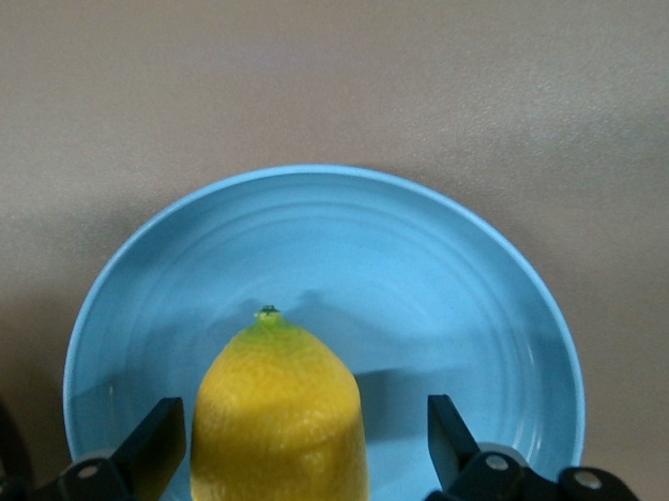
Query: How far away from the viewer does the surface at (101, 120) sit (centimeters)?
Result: 17.0 centimeters, roughly.
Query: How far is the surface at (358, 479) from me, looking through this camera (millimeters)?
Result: Maybe 132 millimeters.
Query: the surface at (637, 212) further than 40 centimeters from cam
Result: No.
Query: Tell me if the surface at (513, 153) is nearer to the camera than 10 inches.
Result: Yes.
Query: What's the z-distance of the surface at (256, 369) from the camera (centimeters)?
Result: The depth is 13.2 centimeters.
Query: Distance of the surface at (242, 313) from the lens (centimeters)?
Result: Around 17.0 centimeters.
